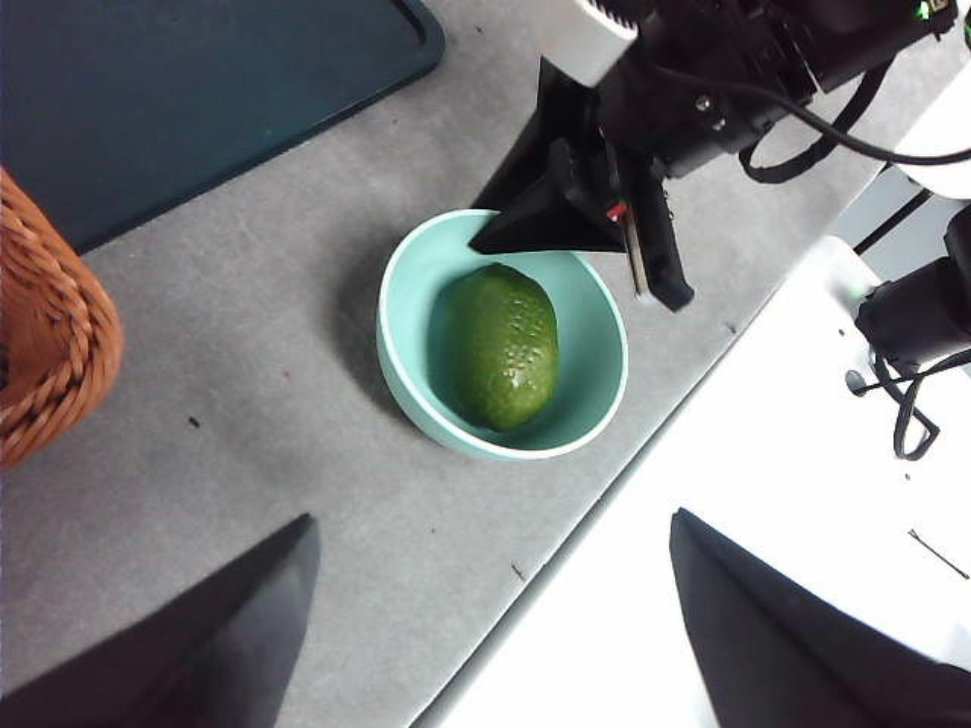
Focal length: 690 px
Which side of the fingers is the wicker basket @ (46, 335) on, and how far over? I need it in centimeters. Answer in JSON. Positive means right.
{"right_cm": -15.3}

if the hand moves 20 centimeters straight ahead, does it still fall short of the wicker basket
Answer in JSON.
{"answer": false}

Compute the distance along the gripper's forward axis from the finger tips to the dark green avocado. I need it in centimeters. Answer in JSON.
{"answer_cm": 19.0}

